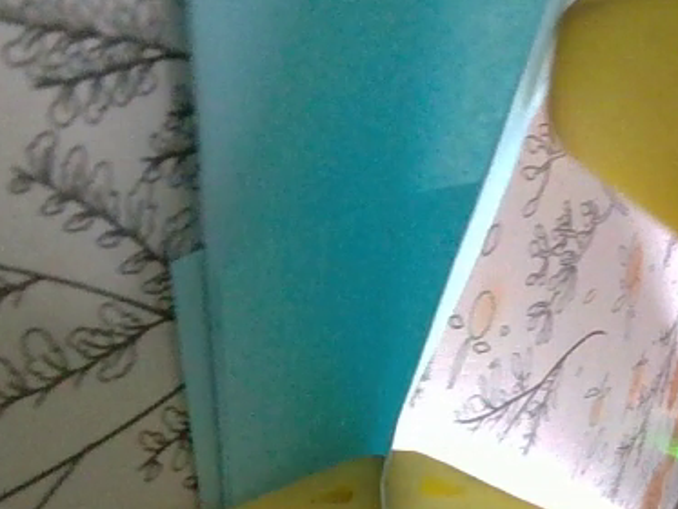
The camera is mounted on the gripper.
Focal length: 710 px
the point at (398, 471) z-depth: 84mm
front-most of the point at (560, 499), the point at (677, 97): the point at (677, 97)
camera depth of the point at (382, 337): 89mm
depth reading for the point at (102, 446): 68mm
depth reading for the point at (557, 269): 153mm
